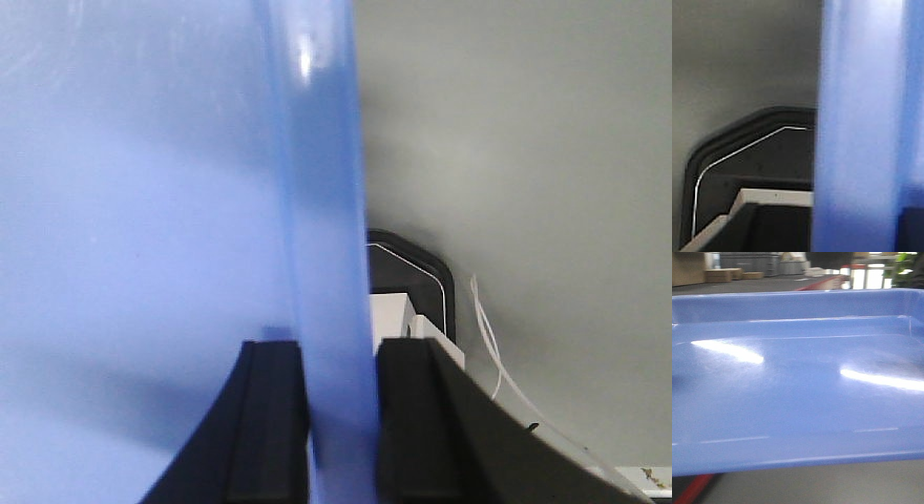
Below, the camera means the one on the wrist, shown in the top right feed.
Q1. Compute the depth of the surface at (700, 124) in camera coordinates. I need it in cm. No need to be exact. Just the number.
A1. 100

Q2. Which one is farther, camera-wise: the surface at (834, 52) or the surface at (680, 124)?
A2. surface at (680, 124)

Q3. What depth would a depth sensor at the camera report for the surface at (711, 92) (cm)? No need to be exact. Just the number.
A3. 100

